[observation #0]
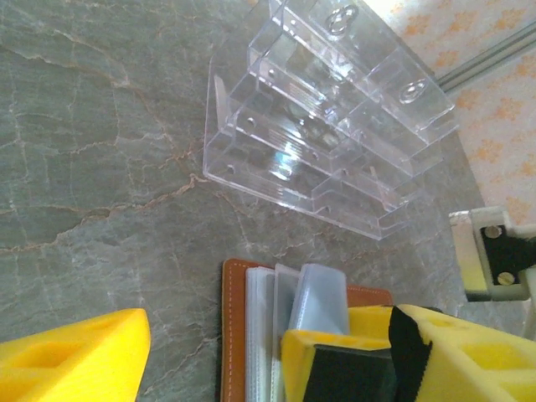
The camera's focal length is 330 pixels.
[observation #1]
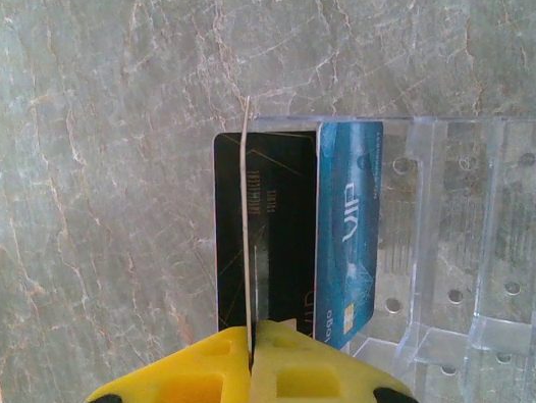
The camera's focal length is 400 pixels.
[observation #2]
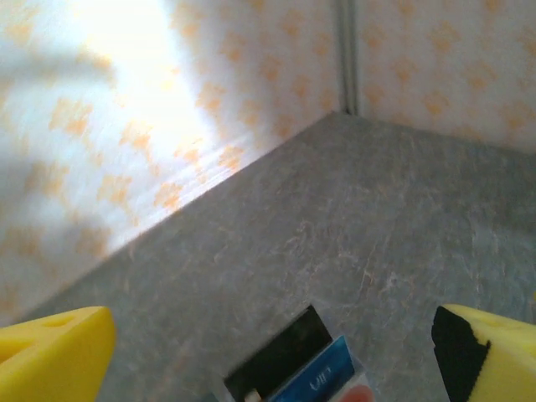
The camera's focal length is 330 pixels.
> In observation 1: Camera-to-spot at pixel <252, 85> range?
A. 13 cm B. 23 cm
B
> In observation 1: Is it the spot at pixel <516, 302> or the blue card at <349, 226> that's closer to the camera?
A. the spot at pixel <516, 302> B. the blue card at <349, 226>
B
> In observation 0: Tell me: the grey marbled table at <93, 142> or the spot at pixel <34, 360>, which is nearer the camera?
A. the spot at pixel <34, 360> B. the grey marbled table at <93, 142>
A
